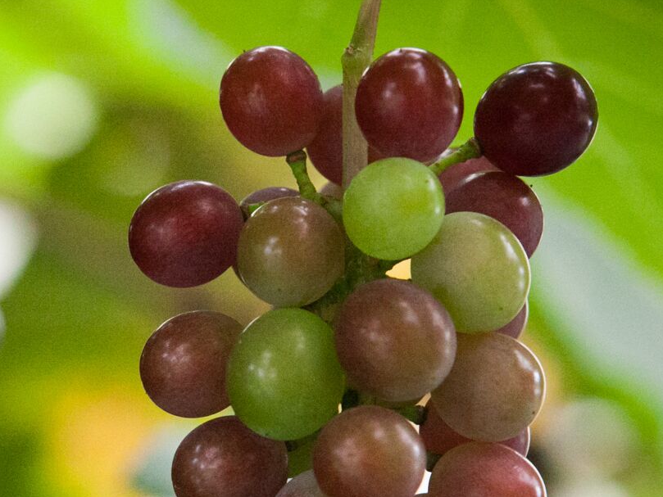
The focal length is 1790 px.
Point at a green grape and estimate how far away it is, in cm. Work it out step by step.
Position in the image: (285, 374)
Opposite edges: (279, 439), (292, 309)
Apparent size = sqrt((292 - 279)**2 + (439 - 309)**2) = 131 px
True size ~ 1.8 cm
Depth = focal length * true size / apparent size = 1790 * 1.8 / 131 = 24.6 cm
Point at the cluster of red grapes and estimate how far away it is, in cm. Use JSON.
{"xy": [369, 350], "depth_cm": 23.3}
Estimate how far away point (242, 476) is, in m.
0.251
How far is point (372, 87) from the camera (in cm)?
24.4
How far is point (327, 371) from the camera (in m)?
0.243
